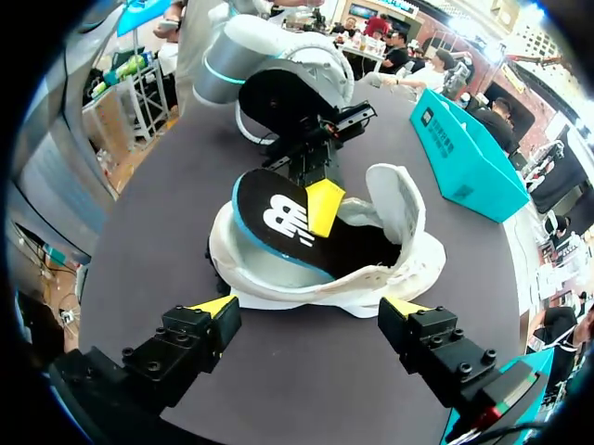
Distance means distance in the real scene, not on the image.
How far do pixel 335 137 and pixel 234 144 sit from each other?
0.242 meters

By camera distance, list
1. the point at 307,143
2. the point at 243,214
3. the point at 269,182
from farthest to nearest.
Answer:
the point at 307,143 > the point at 269,182 > the point at 243,214

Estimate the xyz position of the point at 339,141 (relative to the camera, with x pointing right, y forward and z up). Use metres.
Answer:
(0.026, 0.168, 0.081)

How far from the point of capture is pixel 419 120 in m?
0.467

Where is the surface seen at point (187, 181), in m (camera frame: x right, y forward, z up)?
(-0.200, 0.267, 0.076)

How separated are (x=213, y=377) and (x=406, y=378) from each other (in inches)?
9.60

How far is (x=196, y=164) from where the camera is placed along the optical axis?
0.937ft

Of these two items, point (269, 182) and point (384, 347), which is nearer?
point (269, 182)

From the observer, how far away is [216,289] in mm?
205

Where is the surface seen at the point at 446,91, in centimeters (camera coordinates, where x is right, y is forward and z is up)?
(301.5, 270.8, 303.3)

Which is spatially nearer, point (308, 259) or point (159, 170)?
point (308, 259)

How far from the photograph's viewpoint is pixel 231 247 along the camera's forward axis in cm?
12.0

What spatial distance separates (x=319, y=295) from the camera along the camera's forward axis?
14.2cm

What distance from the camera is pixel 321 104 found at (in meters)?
0.152

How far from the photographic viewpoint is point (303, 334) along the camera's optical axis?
0.655ft

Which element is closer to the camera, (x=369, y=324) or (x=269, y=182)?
(x=269, y=182)

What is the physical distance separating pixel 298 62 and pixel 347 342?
345 millimetres

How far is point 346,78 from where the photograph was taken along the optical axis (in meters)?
0.203

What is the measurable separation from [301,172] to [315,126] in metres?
0.044

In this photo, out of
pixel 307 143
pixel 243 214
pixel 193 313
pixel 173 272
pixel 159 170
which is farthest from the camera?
pixel 159 170

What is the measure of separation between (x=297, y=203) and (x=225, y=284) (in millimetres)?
144

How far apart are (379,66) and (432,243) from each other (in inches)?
100.63

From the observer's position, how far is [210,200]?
0.846ft
